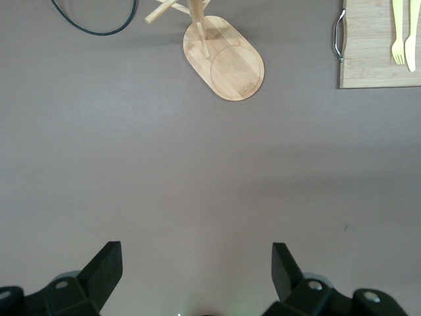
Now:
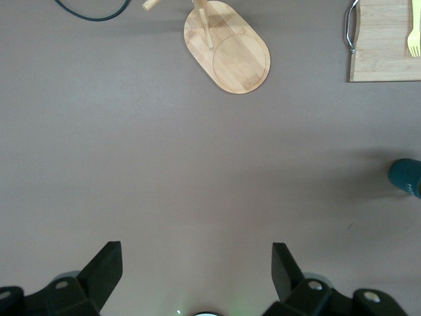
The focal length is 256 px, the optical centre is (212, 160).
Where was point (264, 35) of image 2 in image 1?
[258, 46]
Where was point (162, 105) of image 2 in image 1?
[163, 112]
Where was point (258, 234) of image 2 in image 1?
[257, 235]
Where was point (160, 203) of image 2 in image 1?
[161, 206]
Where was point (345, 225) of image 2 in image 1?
[341, 226]
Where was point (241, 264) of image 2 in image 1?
[240, 266]
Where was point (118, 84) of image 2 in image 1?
[122, 93]
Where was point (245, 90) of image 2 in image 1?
[241, 97]
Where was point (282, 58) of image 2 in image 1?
[275, 67]
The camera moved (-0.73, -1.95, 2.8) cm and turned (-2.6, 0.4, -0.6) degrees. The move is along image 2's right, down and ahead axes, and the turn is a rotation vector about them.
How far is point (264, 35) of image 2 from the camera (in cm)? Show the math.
Match in image 1: (258, 46)
Lens distortion: small
Corrected for the turn = (258, 46) rotated by (2.6, -0.4, 0.6) degrees = (258, 32)
Disparity in x = 258 - 264 = -6 px, too small to triangulate
Depth ≈ 56.9 cm
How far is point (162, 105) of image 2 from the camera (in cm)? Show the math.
Match in image 1: (163, 112)
Lens distortion: small
Corrected for the turn = (163, 112) rotated by (2.6, -0.4, 0.6) degrees = (161, 99)
Disparity in y = 99 - 105 = -6 px, too small to triangulate
Depth ≈ 60.2 cm
